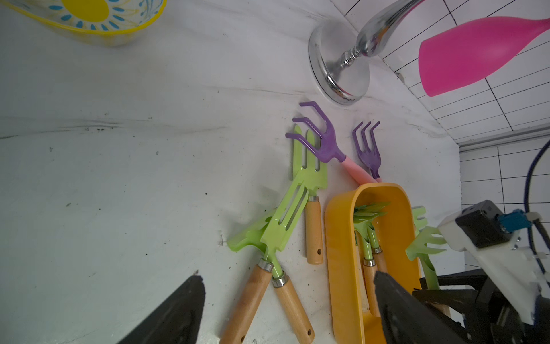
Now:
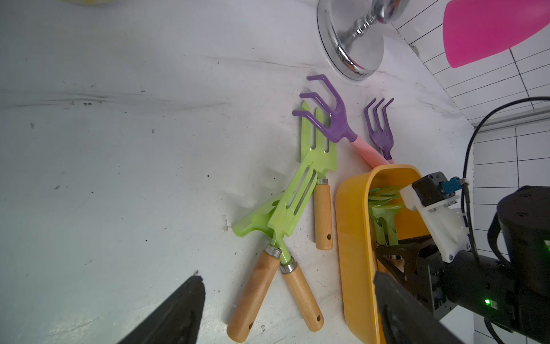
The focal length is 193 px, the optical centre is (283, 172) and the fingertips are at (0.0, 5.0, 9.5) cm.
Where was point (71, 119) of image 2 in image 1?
[85, 143]
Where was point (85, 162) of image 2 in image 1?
[94, 182]
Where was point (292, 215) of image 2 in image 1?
[284, 230]
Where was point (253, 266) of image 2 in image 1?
[246, 280]
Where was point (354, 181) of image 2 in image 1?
[341, 198]
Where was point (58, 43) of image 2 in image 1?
[79, 77]
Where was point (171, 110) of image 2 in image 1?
[175, 134]
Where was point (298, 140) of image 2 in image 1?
[291, 160]
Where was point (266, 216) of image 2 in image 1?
[259, 231]
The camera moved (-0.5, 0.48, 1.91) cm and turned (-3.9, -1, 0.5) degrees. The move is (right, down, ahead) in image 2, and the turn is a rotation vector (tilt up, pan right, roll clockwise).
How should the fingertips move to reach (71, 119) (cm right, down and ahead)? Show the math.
Same point in image 1: (85, 143)
Lens distortion: small
Corrected for the turn = (85, 143) rotated by (3.9, 1, -0.5) degrees = (89, 132)
Parallax in x = 89 - 71 = 18 px
Pixels from centre = 89 - 283 = -194 px
Depth = (focal length * move right - pixels from centre * move ahead) / parallax = (193 * (-0.5) - (-194) * 1.91) / 18 = (-96.5 - (-370.54)) / 18 = 274.04 / 18 = 15.2 cm
Right of the camera ≈ -16.8 cm
Down from the camera ≈ -3.9 cm
Offset = (right, down, depth) - fingertips = (-16.8, -3.9, 15.2) - (0.0, 5.0, 9.5) = (-16.8, -8.9, 5.7) cm
Between the fingers? no
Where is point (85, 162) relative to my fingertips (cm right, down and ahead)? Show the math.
Same point in image 1: (94, 182)
Lens distortion: small
Corrected for the turn = (94, 182) rotated by (3.9, 1, -0.5) degrees = (101, 170)
Parallax in x = 101 - 85 = 16 px
Pixels from centre = 101 - 283 = -182 px
Depth = (focal length * move right - pixels from centre * move ahead) / parallax = (193 * (-0.5) - (-182) * 1.91) / 16 = (-96.5 - (-347.62)) / 16 = 251.12 / 16 = 15.7 cm
Right of the camera = (x - centre x) * depth / focal length = (85 - 283) * 15.7 / 193 = -16.1 cm
Down from the camera = (y - centre y) * depth / focal length = (162 - 172) * 15.7 / 193 = -0.8 cm
Offset = (right, down, depth) - fingertips = (-16.1, -0.8, 15.7) - (0.0, 5.0, 9.5) = (-16.1, -5.8, 6.2) cm
Between the fingers? no
